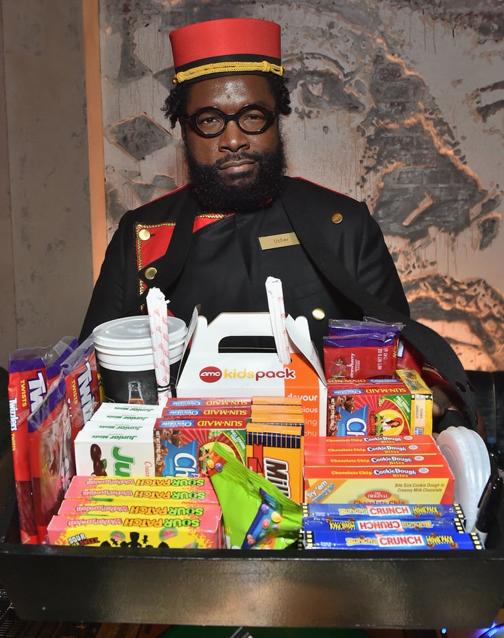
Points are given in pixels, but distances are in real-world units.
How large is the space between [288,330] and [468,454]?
294 mm

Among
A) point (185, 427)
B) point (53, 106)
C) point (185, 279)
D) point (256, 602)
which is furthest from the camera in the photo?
point (53, 106)

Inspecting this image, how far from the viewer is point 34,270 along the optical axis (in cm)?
246

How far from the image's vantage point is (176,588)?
0.57 m

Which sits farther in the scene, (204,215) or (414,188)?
(414,188)

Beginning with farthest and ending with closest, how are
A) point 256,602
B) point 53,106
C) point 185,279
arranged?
point 53,106, point 185,279, point 256,602

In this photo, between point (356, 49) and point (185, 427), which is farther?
point (356, 49)

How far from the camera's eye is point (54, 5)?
2.35 m

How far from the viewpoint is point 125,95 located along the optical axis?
8.34ft

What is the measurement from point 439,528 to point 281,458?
192 millimetres

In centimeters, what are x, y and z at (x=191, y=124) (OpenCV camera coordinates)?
(-14, -44, 135)

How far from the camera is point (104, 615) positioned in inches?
23.3

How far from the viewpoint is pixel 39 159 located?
2393 millimetres

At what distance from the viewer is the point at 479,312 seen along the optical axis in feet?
8.63

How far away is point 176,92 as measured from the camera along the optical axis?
1.41m

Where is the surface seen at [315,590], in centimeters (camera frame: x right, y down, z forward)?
(6, 26, 57)

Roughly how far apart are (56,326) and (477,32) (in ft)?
6.92

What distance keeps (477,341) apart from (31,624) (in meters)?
2.33

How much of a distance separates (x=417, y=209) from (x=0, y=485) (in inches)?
75.3

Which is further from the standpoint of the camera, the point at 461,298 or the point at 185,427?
the point at 461,298

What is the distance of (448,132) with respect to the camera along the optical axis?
2.47 metres

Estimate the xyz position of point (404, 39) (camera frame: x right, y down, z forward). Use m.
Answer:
(0.61, -1.13, 2.40)

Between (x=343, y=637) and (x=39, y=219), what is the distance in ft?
6.96
